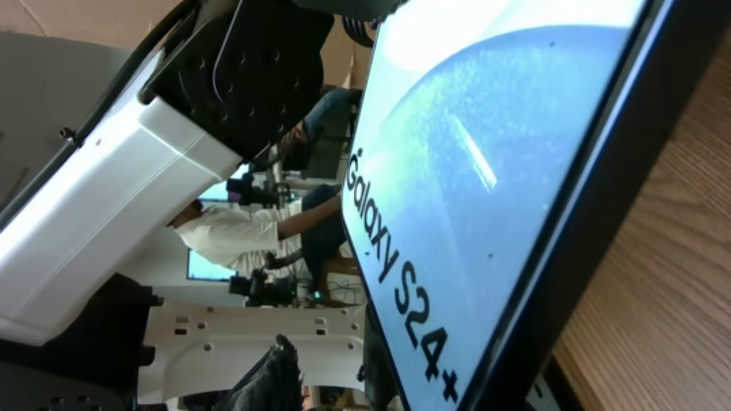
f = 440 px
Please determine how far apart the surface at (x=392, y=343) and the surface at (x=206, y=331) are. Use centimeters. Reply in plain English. It's about 31.2 cm.
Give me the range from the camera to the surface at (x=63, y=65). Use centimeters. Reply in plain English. The surface at (x=63, y=65) sits about 311.1 cm away.
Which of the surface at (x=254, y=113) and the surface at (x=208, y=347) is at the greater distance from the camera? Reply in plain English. The surface at (x=208, y=347) is the more distant one.
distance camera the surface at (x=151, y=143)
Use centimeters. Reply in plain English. 23.2 cm from the camera.
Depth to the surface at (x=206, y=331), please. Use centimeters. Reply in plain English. The depth is 35.4 cm.
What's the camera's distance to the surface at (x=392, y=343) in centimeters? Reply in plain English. Estimated at 8.0 cm.
